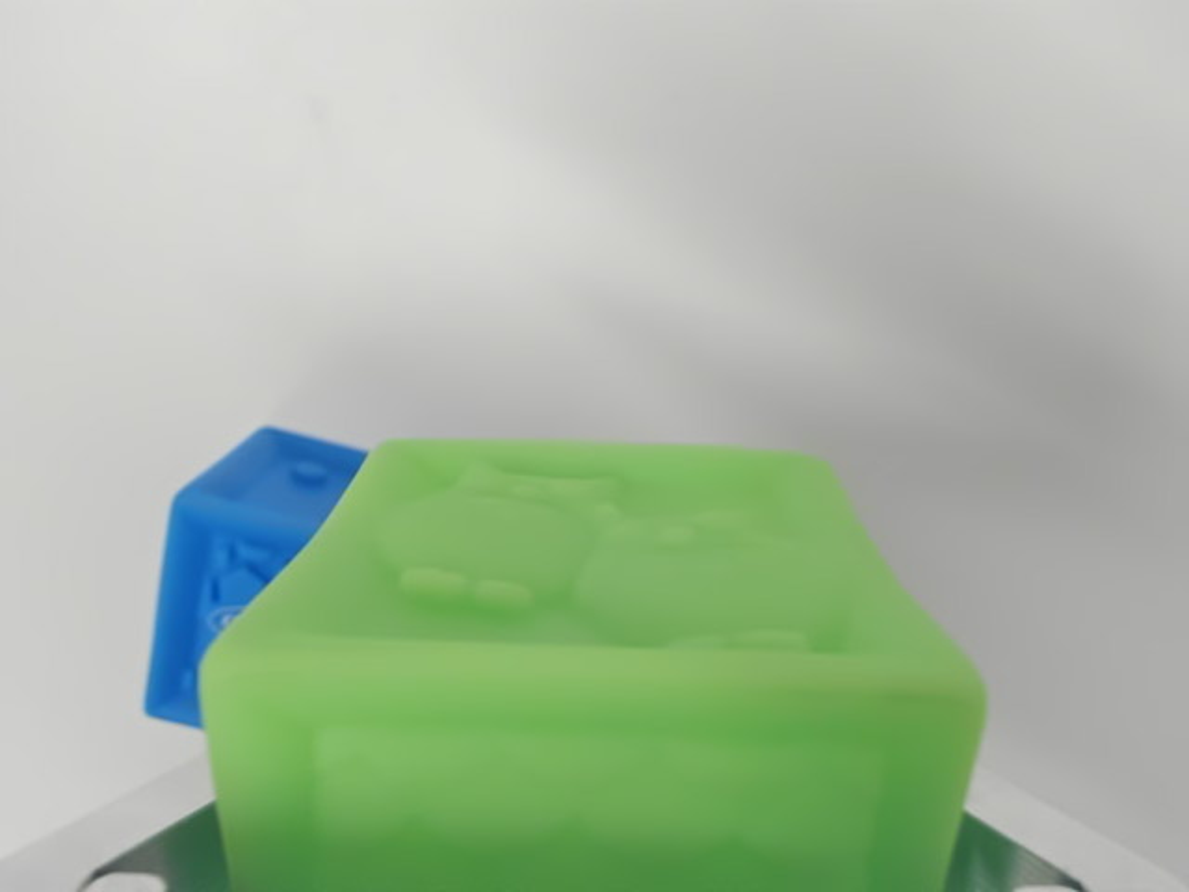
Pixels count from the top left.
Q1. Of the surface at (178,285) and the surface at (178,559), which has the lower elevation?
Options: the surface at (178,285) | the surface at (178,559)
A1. the surface at (178,285)

